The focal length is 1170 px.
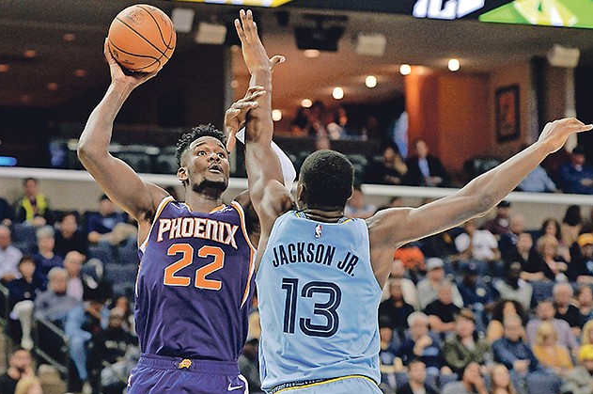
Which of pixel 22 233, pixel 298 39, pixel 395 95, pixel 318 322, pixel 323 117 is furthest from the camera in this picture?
pixel 395 95

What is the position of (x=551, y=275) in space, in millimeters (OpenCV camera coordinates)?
(3397, 1040, 15620)

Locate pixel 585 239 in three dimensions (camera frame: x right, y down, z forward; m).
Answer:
(4.10, 0.60, 16.65)

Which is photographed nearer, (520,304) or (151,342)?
(151,342)

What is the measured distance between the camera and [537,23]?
17.0 meters

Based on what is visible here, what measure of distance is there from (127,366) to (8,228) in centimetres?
303

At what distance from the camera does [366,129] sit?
2379 cm

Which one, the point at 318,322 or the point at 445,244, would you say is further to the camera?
the point at 445,244

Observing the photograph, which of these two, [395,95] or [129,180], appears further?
[395,95]

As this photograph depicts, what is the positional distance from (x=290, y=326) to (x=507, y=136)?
60.0 ft

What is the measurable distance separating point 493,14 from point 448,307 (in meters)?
5.25

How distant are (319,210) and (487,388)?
7.87 metres

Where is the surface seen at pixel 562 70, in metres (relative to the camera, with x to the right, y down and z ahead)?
(4.91, -2.34, 21.62)

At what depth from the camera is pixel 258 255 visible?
4.97 meters

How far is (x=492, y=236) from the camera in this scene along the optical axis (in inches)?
634

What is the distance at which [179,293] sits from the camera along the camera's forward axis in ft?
18.1

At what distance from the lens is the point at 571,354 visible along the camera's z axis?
45.2ft

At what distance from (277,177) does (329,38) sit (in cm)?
1272

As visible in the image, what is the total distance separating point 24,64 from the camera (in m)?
23.7

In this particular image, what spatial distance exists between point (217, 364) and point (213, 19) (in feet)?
43.6

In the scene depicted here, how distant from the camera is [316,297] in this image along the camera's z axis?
15.6 feet

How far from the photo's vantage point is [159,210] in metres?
5.73

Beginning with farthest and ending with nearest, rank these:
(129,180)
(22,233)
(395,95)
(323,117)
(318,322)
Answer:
1. (395,95)
2. (323,117)
3. (22,233)
4. (129,180)
5. (318,322)
